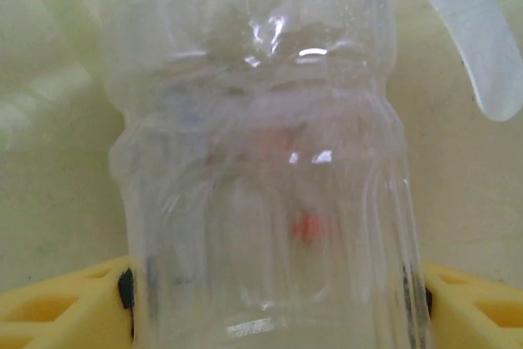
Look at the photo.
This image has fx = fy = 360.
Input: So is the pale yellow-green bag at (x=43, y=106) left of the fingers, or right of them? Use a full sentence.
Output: Relative to the gripper, the pale yellow-green bag at (x=43, y=106) is on the left.
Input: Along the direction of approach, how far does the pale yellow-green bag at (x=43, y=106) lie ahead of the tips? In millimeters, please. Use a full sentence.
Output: The remaining forward travel before the fingers are even with the pale yellow-green bag at (x=43, y=106) is 130 mm.
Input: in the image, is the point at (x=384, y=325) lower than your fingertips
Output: Yes.
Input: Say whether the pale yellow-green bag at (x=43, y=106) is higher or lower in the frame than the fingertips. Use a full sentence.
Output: The pale yellow-green bag at (x=43, y=106) is higher in the frame.
